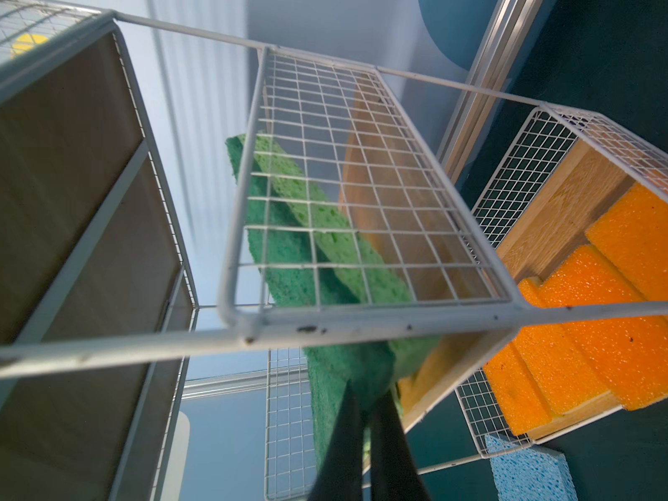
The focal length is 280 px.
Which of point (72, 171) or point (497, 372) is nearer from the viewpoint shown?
point (72, 171)

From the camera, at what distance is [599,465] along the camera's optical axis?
0.871ft

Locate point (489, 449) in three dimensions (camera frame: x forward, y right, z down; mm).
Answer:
(388, 220, 260)

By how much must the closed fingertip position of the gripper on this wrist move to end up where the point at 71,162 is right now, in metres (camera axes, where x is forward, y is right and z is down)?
(0.051, -0.137, -0.087)

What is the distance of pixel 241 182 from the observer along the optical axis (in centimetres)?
8.9

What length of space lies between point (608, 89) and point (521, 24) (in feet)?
0.339

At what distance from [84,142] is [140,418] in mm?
195

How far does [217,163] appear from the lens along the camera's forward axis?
0.386 metres

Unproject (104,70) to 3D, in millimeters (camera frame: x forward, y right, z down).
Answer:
(168, -131, -96)

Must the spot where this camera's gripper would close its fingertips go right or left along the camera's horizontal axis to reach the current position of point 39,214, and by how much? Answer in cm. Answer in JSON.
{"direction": "left", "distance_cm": 13.4}

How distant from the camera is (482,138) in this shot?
36.2 centimetres

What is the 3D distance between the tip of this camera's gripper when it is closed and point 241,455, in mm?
783

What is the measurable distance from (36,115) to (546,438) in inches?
18.99

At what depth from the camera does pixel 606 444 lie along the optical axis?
0.849ft

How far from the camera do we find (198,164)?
382mm

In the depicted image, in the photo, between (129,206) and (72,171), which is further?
(129,206)

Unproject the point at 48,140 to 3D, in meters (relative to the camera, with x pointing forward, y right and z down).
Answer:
(0.133, -0.125, -0.045)

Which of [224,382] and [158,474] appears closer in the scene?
[158,474]

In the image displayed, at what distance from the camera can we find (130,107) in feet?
0.652

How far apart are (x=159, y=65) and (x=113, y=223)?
200 millimetres

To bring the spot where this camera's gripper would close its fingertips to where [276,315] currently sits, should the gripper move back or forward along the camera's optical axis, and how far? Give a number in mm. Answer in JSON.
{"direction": "back", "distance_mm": 38}

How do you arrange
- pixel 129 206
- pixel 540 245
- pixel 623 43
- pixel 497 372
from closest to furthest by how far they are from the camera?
pixel 129 206, pixel 623 43, pixel 540 245, pixel 497 372

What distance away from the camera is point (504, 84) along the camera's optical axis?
0.993ft

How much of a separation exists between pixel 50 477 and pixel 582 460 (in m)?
0.429

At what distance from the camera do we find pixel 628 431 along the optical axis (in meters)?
0.241

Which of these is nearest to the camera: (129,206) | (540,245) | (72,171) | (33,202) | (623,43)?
(33,202)

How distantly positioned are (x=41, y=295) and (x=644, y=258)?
0.376m
